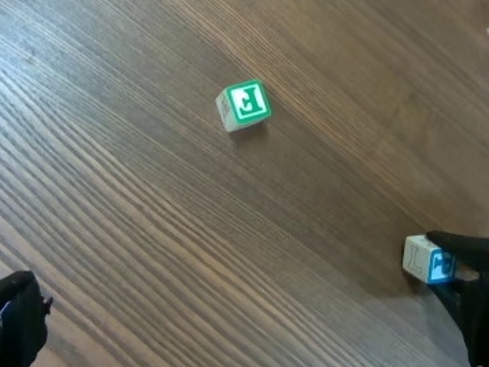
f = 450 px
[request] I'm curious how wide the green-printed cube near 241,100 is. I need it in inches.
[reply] Approx. 1.5 inches
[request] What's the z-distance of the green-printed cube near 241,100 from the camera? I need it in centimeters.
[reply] Approx. 33.1 centimeters
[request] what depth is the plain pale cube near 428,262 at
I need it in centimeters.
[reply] Approx. 35.8 centimeters
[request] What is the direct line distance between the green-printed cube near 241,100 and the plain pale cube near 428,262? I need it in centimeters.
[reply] Approx. 19.9 centimeters
